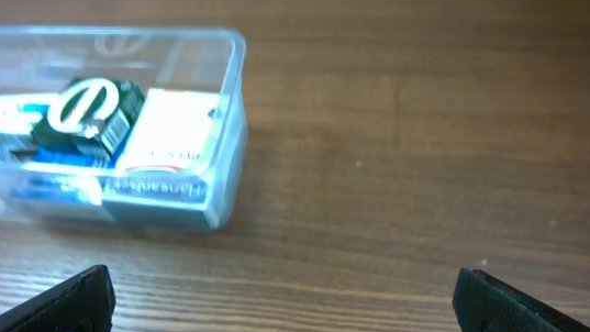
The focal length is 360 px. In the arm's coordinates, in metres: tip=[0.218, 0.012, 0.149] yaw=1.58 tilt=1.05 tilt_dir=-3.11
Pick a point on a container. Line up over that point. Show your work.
Container: pixel (4, 61)
Going straight down, the gripper lands: below the image
Error right in the image ≈ -0.254 m
Error up in the image ≈ 0.214 m
Image right, in the arm's axes = (cos(yaw), sin(yaw)) = (cos(1.58), sin(1.58)) = (-0.009, 1.000)
Image up, in the arm's axes = (-sin(yaw), cos(yaw)) = (-1.000, -0.009)
Move = error right × image right + error up × image up = -0.254 × (-0.009, 1.000) + 0.214 × (-1.000, -0.009) = (-0.212, -0.256) m
Target = tip + move = (0.218, 0.012) + (-0.212, -0.256) = (0.006, -0.244) m
Length of the move = √((-0.212)² + (-0.256)²) = 0.332 m
Lined up already (within 0.02 m)? 0.332 ≥ 0.02, so no
